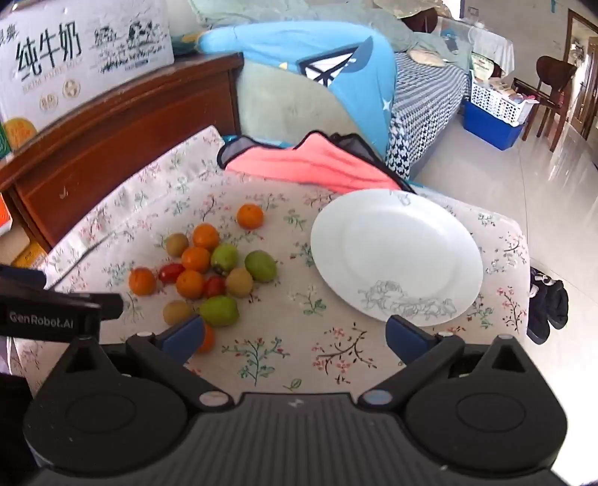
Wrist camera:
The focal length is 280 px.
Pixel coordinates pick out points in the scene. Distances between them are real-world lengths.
Query: how far is it the spot at (133, 76) to the spot at (279, 54)
Result: Approx. 0.255 metres
Query: how far is it the spot at (280, 334) to the spot at (213, 340)
Result: Approx. 0.062 metres
Query: how far is it the spot at (257, 153) to the spot at (108, 60)
Result: Approx. 0.303 metres
Query: For the spot at (133, 76) and the spot at (370, 285), which is farther from the camera?
Result: The spot at (133, 76)
Query: How much distance separates the camera from the spot at (108, 60)?
Result: Approx. 0.281 metres
Query: Which lies at a shorter distance from the camera: the spot at (279, 54) or the spot at (280, 334)?
Result: The spot at (280, 334)
Query: Looking at this photo, would you say the spot at (213, 340) is nearer to the camera than the spot at (257, 153)?
Result: Yes
